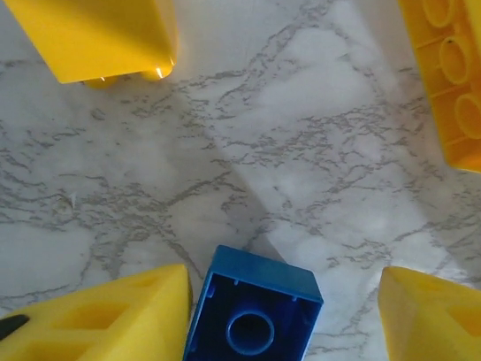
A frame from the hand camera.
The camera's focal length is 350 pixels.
Name the side of the hollow yellow square plastic brick at (99,20) where the blue lego at (260,303) is, right or left. Return JSON.
=> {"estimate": "right"}
If a laser pointer's dot moved from the hollow yellow square plastic brick at (99,20) to the blue lego at (260,303) on a screen displaying this picture, would it travel right or left? Return JSON.
=> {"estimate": "right"}
